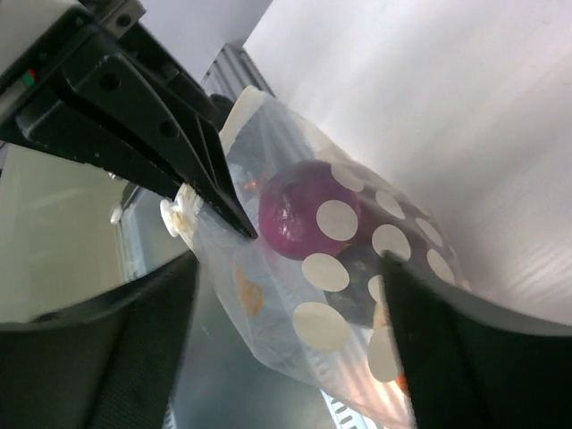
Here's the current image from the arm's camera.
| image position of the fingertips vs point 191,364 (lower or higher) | higher |
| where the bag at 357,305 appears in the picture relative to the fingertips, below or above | below |
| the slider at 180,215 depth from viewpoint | 191 millimeters |
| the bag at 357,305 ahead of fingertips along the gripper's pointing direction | 19 millimeters |
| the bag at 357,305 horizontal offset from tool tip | right 46 millimeters |
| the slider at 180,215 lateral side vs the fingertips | left |
